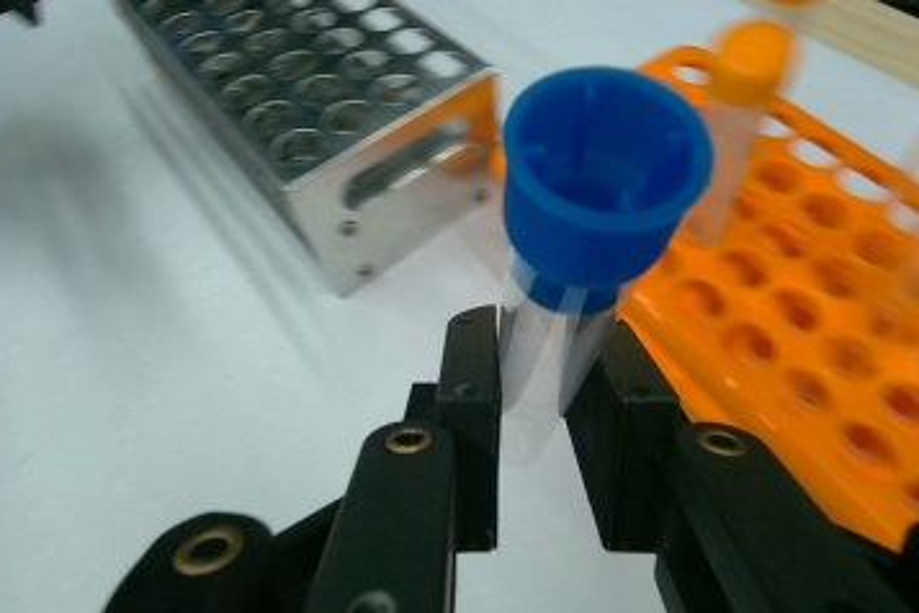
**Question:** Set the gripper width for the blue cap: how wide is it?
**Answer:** 1.9cm

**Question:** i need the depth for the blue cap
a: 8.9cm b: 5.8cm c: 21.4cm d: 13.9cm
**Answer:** b

